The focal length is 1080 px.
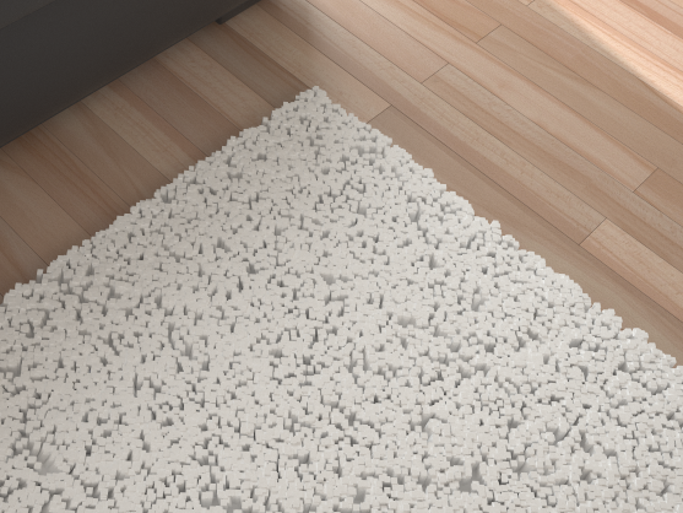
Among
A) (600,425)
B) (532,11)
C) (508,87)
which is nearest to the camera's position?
(600,425)

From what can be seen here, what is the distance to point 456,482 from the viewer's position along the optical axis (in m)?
1.55

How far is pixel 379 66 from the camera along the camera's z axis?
204cm

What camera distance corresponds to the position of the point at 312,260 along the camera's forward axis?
1.72 meters

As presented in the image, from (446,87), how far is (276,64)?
0.32 metres

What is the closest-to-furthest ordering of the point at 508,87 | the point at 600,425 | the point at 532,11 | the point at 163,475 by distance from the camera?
1. the point at 163,475
2. the point at 600,425
3. the point at 508,87
4. the point at 532,11

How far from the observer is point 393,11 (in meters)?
2.13

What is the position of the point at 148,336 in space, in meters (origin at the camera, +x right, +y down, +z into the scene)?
(-0.28, 0.12, 1.60)

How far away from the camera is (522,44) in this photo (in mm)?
2129

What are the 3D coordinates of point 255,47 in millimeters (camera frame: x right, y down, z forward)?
(-162, -397, 2021)

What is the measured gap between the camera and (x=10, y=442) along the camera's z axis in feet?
4.83

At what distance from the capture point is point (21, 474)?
4.76 ft

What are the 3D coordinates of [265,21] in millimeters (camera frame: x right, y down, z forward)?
(-147, -457, 2066)

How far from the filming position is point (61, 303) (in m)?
1.61

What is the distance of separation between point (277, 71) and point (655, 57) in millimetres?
759

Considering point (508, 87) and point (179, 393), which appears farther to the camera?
point (508, 87)

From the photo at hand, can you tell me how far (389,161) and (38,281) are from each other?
62 centimetres

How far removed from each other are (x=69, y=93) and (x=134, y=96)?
0.17 m

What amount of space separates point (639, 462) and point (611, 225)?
0.45 meters

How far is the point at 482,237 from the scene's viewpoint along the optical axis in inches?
70.5

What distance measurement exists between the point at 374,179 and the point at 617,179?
45 cm

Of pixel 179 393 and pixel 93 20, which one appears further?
pixel 93 20
